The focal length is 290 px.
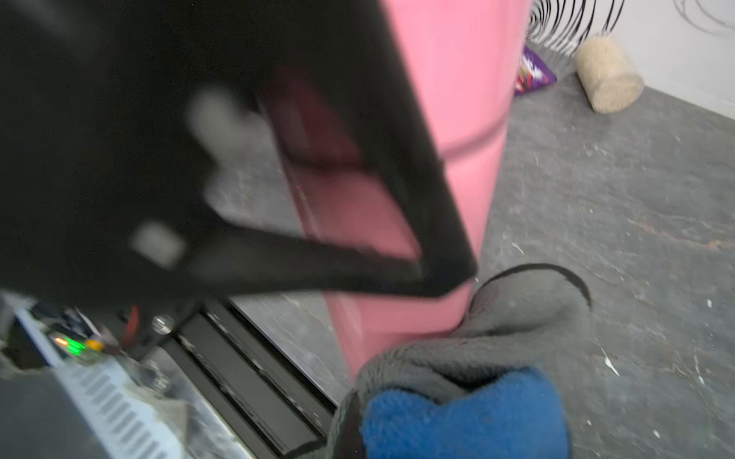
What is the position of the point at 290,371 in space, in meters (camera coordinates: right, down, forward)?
(-0.072, 0.124, 0.268)

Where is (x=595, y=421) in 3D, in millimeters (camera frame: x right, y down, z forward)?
(204, 161, 247)

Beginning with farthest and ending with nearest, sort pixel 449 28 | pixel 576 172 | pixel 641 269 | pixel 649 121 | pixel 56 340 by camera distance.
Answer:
pixel 649 121 → pixel 576 172 → pixel 641 269 → pixel 56 340 → pixel 449 28

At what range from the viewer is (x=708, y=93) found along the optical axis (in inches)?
19.73

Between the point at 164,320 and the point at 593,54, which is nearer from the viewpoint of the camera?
the point at 164,320

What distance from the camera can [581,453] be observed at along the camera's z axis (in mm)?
235

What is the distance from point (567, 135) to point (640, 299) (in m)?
0.247

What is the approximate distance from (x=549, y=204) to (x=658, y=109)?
0.320 metres

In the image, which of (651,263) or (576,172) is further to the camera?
(576,172)

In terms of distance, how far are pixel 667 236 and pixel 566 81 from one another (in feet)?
0.998

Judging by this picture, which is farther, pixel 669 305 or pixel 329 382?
pixel 669 305

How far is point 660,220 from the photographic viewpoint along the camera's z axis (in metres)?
0.363

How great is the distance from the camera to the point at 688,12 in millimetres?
468

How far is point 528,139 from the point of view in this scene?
43.6cm

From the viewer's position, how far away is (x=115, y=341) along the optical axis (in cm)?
26.4

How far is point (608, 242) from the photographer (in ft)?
1.127

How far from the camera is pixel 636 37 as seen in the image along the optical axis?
1.709 feet

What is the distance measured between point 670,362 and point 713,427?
0.052 meters

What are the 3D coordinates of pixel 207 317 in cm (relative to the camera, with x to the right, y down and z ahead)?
(-16.2, 8.3, 29.2)

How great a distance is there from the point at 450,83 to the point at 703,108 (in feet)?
2.419

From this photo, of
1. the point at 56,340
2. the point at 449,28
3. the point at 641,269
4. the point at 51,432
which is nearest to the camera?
the point at 449,28

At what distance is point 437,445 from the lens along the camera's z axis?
0.212 feet

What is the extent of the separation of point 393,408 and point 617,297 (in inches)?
14.17
